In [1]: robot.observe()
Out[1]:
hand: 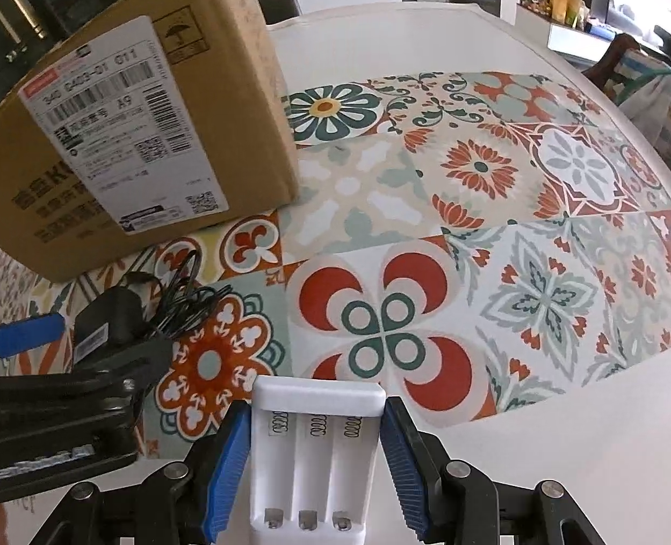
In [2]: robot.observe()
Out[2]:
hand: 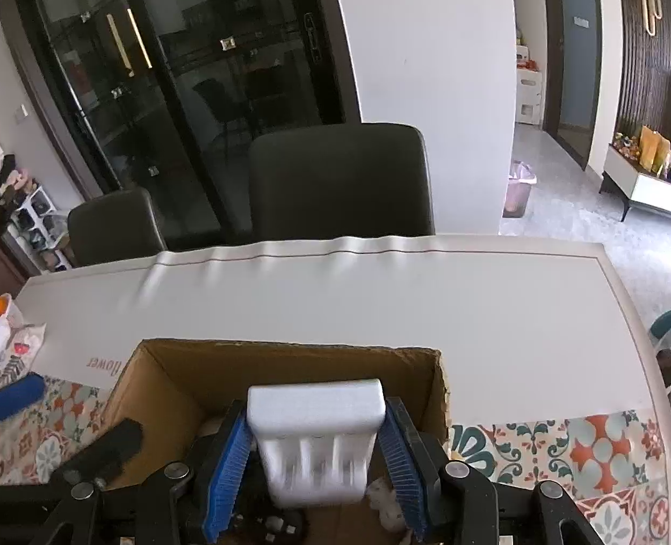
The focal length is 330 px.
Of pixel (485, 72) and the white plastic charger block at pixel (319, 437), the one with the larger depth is pixel (485, 72).
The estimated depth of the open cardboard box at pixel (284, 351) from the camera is 8.3 in.
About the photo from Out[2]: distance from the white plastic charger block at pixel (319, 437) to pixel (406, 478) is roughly 1.5 in
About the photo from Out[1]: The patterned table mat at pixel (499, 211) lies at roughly 7.2 in from the camera.
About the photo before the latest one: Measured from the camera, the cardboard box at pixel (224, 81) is 4.8 in away.
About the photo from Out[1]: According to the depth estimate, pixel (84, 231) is 6.8 in from the camera.
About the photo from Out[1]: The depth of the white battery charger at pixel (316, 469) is 4.1 in.
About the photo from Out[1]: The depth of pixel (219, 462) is 2.9 in.
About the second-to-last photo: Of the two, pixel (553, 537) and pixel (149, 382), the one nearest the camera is pixel (553, 537).
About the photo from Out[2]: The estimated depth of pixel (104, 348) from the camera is 17.5 in.
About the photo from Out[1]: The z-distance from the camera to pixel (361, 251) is 7.2 in.
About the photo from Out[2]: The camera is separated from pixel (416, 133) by 23.0 in.
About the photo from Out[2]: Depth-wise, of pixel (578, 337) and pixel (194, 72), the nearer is pixel (578, 337).
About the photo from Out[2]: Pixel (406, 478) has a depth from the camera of 3.0 in.
